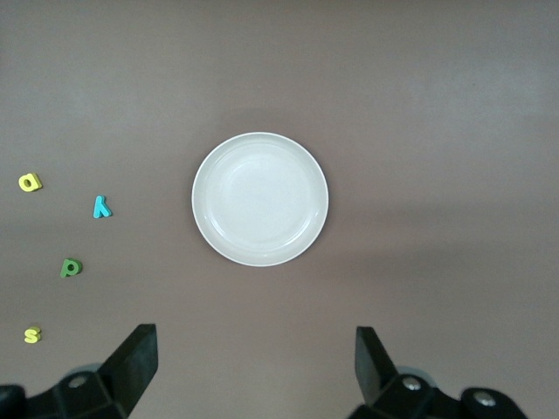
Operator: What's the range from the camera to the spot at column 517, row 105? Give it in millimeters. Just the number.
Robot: 498
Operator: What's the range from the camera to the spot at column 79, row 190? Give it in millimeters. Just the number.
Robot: 508
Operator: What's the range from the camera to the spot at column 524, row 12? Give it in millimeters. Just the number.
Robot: 475
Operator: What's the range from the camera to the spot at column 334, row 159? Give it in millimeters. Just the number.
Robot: 508
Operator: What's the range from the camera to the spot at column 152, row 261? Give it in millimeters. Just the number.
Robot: 532
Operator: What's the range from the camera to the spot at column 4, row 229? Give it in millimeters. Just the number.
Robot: 517
